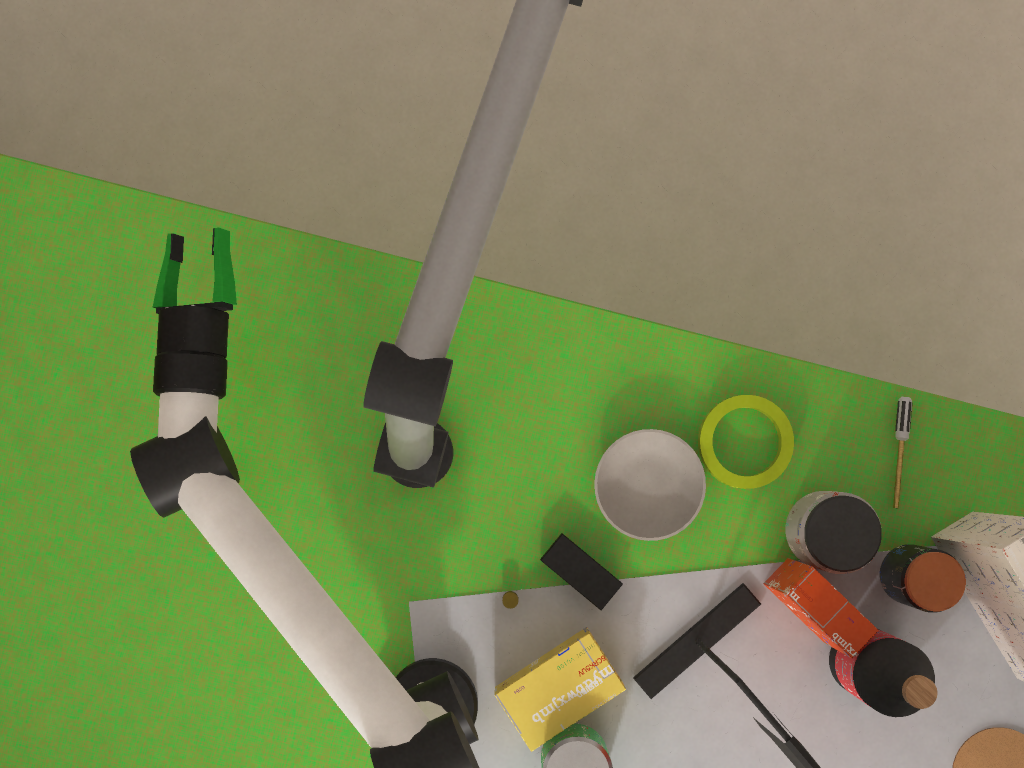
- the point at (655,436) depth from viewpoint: 2.09 metres.
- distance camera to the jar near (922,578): 1.96 metres.
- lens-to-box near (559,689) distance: 2.02 metres.
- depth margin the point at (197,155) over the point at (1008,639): 0.74 metres.
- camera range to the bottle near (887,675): 1.87 metres.
